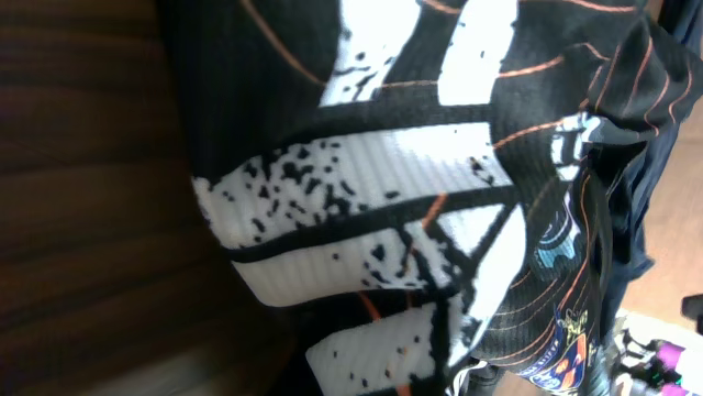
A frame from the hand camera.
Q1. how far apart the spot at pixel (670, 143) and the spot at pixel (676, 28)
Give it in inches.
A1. 8.8 inches

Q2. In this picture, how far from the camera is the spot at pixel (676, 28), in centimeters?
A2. 46.2 centimeters

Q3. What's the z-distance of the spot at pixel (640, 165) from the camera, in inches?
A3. 19.8 inches

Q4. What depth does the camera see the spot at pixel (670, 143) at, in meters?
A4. 0.602 meters

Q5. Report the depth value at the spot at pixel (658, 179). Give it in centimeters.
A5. 65.3 centimeters

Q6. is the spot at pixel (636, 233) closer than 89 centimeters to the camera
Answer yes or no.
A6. yes

